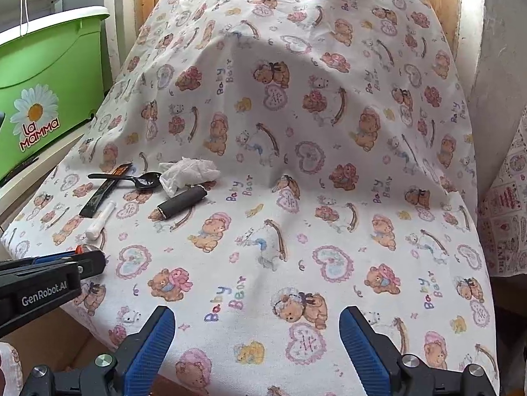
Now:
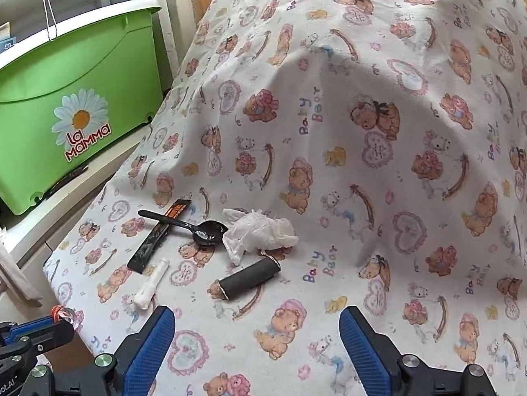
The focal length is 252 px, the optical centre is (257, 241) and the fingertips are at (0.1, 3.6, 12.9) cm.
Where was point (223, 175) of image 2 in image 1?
[158, 138]
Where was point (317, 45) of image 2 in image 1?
[230, 31]
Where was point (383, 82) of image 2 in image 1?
[275, 49]
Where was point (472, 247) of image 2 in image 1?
[368, 161]
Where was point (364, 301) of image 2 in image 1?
[277, 202]
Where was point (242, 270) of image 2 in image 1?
[175, 196]
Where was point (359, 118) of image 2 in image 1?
[260, 77]
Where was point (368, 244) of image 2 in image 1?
[276, 169]
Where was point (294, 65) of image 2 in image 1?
[214, 47]
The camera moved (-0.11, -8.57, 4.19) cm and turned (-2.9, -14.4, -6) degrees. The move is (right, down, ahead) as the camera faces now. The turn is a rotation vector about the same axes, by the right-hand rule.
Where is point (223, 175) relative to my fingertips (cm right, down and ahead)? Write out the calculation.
In image 1: (158, 138)
Lens distortion: too large to triangulate
Depth by eye ≈ 25.5 cm
Right of the camera ≈ -3.6 cm
Down from the camera ≈ -6.9 cm
Offset = (right, down, depth) − fingertips = (-3.6, -6.9, 25.5) − (0.1, 3.6, 12.9) = (-3.7, -10.5, 12.6) cm
Is that point where the fingertips would close? no
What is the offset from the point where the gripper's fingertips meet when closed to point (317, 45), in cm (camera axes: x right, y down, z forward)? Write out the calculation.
In image 1: (230, 31)
Lens distortion: too large to triangulate
Depth by eye ≈ 14.2 cm
Right of the camera ≈ 4.5 cm
Down from the camera ≈ -14.6 cm
Offset = (right, down, depth) − fingertips = (4.5, -14.6, 14.2) − (0.1, 3.6, 12.9) = (4.4, -18.2, 1.3) cm
Is that point where the fingertips would close? no
